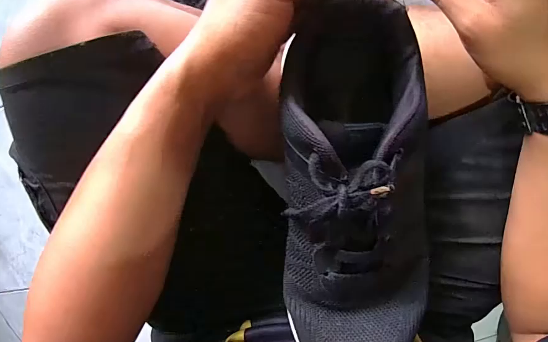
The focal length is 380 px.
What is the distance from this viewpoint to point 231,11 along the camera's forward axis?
19.8 centimetres

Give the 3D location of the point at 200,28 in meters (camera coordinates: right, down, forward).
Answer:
(-0.045, -0.083, 0.211)

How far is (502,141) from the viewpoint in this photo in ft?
0.865

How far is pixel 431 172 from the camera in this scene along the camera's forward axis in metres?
0.304

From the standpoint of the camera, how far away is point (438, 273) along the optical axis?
30.1 centimetres

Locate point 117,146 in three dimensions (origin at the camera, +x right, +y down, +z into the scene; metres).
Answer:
(-0.097, -0.016, 0.220)

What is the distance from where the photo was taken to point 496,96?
0.271 m

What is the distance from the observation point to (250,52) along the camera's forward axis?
0.212 meters

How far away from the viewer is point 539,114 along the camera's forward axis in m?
0.194

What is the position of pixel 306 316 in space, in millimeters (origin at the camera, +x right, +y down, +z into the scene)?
(20, 99, 247)

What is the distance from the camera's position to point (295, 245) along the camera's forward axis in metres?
0.252

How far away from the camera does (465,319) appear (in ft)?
1.057
